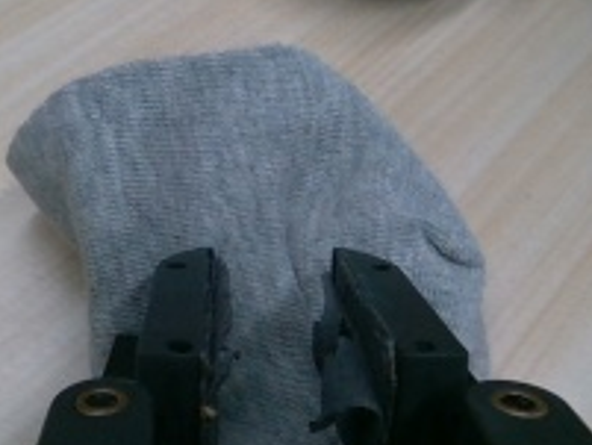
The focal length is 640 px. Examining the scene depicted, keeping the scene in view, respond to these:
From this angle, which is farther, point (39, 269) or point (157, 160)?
point (39, 269)

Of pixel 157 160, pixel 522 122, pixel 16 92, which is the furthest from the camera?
pixel 522 122

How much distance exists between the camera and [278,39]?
0.534ft

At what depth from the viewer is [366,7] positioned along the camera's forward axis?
176mm

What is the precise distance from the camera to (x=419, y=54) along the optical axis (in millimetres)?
170

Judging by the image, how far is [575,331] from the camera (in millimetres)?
133

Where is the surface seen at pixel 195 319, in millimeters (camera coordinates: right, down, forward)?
(-11, 11, 71)

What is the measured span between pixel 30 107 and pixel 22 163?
1.80 inches

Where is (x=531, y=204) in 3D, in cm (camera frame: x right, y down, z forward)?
(5.2, -0.4, 14.9)

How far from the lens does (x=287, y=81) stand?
104 millimetres

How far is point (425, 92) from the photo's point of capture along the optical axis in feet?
0.533

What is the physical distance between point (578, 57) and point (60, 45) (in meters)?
0.133

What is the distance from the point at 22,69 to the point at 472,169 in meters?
0.105

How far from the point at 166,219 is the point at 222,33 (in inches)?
3.37

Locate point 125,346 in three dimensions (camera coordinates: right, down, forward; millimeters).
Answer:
(-22, 16, 80)

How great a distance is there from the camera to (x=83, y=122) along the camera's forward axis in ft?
0.285

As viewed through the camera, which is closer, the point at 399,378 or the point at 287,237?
the point at 399,378

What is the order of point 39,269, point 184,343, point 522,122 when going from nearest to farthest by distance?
point 184,343 < point 39,269 < point 522,122

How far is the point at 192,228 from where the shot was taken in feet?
0.294

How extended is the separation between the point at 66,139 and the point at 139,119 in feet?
0.036

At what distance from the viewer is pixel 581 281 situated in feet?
0.461

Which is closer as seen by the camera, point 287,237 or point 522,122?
point 287,237
